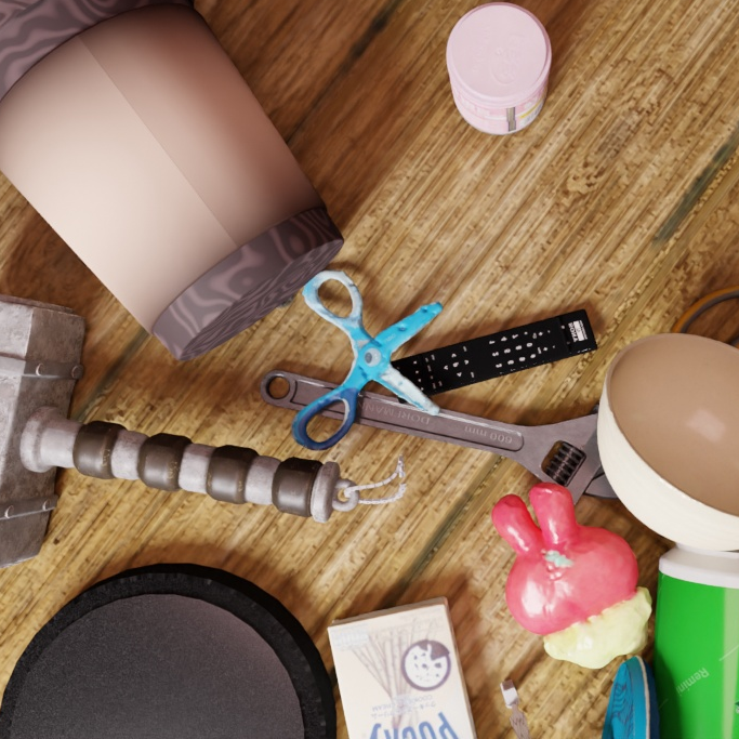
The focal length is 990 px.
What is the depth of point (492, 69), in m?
0.625
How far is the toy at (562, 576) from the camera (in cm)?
65.5
